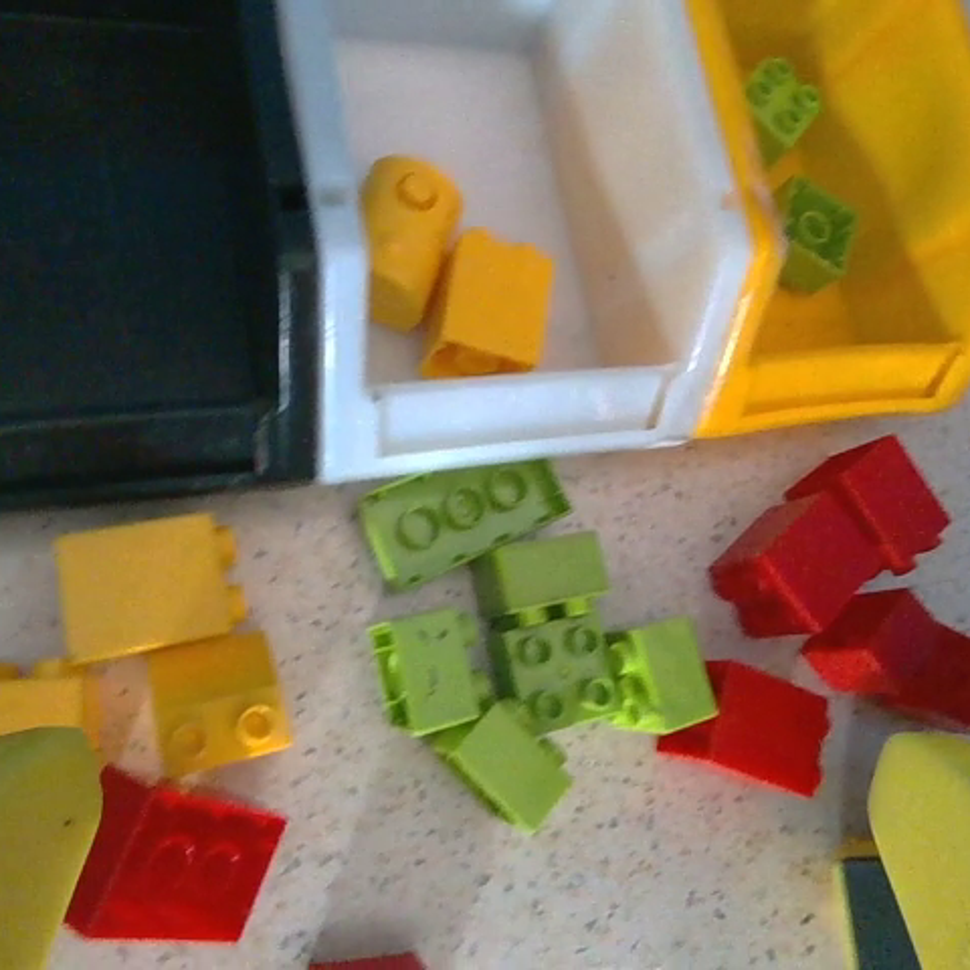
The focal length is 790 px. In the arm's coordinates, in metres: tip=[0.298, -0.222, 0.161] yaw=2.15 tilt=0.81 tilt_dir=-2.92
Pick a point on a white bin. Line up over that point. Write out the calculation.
White bin: at (514, 415)
Where the gripper would land: (311, 731)
Error right in the picture ≈ 0.048 m
Error up in the picture ≈ 0.089 m
Picture right, in the arm's axes = (cos(yaw), sin(yaw)) = (cos(2.15), sin(2.15)) = (-0.547, 0.837)
Picture up, in the arm's axes = (-sin(yaw), cos(yaw)) = (-0.837, -0.547)
Move = error right × picture right + error up × picture up = 0.048 × (-0.547, 0.837) + 0.089 × (-0.837, -0.547) = (-0.101, -0.009) m
New position = tip + move = (0.298, -0.222) + (-0.101, -0.009) = (0.197, -0.231) m
Distance to move = √((-0.101)² + (-0.009)²) = 0.101 m
Lined up before the move (within 0.02 m)? 0.101 ≥ 0.02, so no
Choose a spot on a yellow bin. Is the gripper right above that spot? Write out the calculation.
Yellow bin: at (956, 261)
Where the gripper would land: (311, 731)
Error right in the picture ≈ 0.211 m
Error up in the picture ≈ 0.161 m
Picture right, in the arm's axes = (cos(yaw), sin(yaw)) = (cos(2.15), sin(2.15)) = (-0.547, 0.837)
Picture up, in the arm's axes = (-sin(yaw), cos(yaw)) = (-0.837, -0.547)
Move = error right × picture right + error up × picture up = 0.211 × (-0.547, 0.837) + 0.161 × (-0.837, -0.547) = (-0.250, 0.089) m
New position = tip + move = (0.298, -0.222) + (-0.250, 0.089) = (0.048, -0.133) m
Distance to move = √((-0.250)² + 0.089²) = 0.265 m
Lined up (within 0.02 m)? 0.265 ≥ 0.02, so no
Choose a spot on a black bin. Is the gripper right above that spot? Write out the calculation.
Black bin: at (47, 243)
Where the gripper would land: (311, 731)
Error right in the picture ≈ -0.088 m
Error up in the picture ≈ 0.141 m
Picture right, in the arm's axes = (cos(yaw), sin(yaw)) = (cos(2.15), sin(2.15)) = (-0.547, 0.837)
Picture up, in the arm's axes = (-sin(yaw), cos(yaw)) = (-0.837, -0.547)
Move = error right × picture right + error up × picture up = -0.088 × (-0.547, 0.837) + 0.141 × (-0.837, -0.547) = (-0.070, -0.151) m
New position = tip + move = (0.298, -0.222) + (-0.070, -0.151) = (0.228, -0.373) m
Distance to move = √((-0.070)² + (-0.151)²) = 0.166 m
Lined up (within 0.02 m)? 0.166 ≥ 0.02, so no
